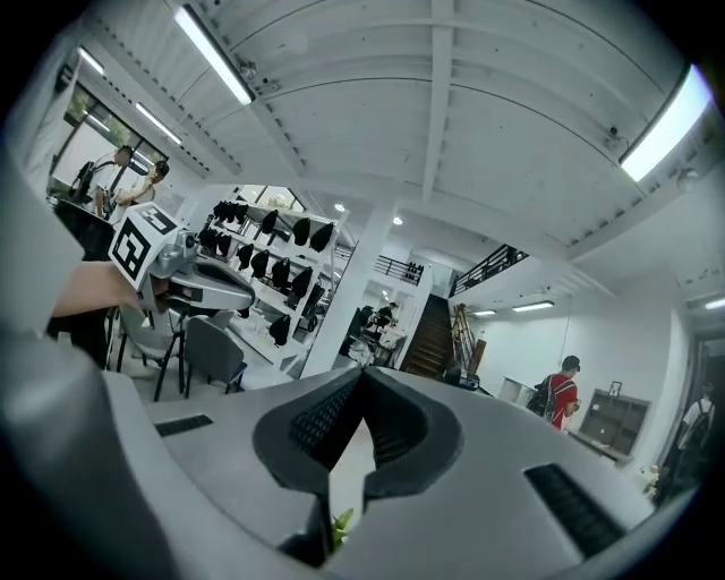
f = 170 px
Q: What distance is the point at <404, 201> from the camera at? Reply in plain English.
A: 2.0 m, roughly.
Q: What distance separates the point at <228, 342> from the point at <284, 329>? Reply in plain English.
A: Approximately 0.5 m.
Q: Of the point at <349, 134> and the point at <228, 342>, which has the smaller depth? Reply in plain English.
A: The point at <228, 342>, I think.
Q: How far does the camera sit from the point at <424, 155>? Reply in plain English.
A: Close to 1.5 m.
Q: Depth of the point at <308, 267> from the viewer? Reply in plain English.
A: The camera is 1.4 m from the point at <308, 267>.
